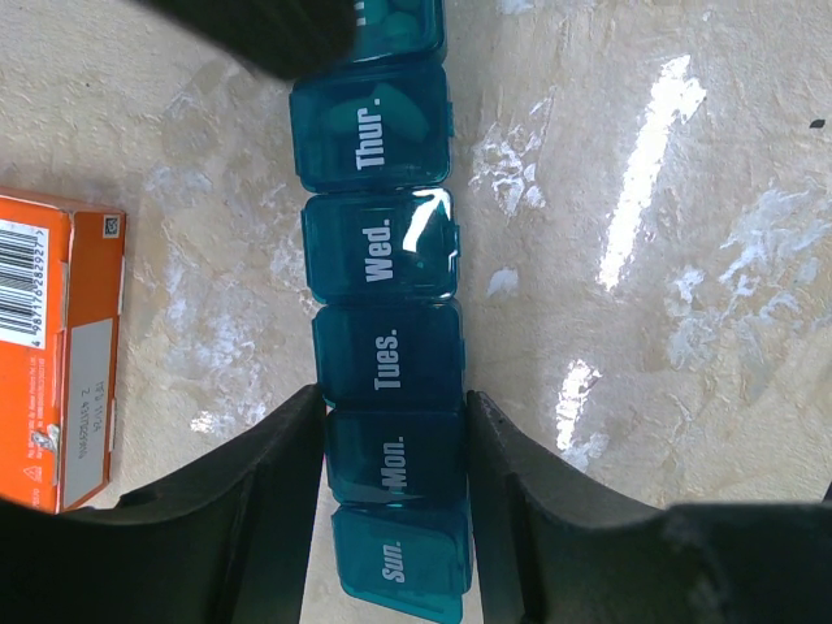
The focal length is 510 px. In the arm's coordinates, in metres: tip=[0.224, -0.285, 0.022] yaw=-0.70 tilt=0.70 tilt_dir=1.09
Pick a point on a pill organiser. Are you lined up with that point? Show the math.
Pill organiser: at (385, 338)
Where the gripper would land if it went straight down: (396, 399)
Error right in the picture ≈ 0.000 m
Error up in the picture ≈ 0.021 m
Picture right, in the arm's axes = (cos(yaw), sin(yaw)) = (cos(-0.70), sin(-0.70)) = (0.765, -0.644)
Picture up, in the arm's axes = (-sin(yaw), cos(yaw)) = (0.644, 0.765)
Move = error right * picture right + error up * picture up = 0.000 * (0.765, -0.644) + 0.021 * (0.644, 0.765) = (0.014, 0.016) m
Target = tip + move = (0.224, -0.285) + (0.014, 0.016) = (0.238, -0.269) m
Length of the move = sqrt(0.014^2 + 0.016^2) = 0.021 m
Lined up (within 0.02 m)? 0.021 >= 0.02, so no
